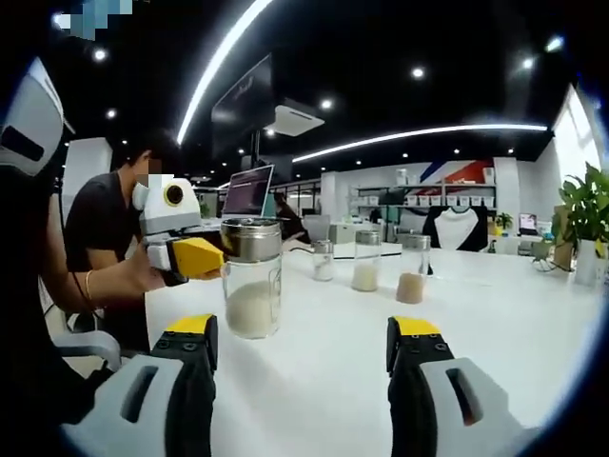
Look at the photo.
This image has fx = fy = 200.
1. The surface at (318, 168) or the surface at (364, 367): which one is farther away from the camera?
the surface at (318, 168)
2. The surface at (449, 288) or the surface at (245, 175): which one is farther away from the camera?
the surface at (245, 175)
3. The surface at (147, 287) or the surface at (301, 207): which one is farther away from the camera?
the surface at (301, 207)
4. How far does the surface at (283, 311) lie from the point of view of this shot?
11.7 inches
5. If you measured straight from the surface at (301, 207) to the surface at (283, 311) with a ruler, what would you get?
239.7 inches
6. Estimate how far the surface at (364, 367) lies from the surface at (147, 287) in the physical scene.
10.9 inches
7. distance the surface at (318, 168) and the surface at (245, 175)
214.0 inches
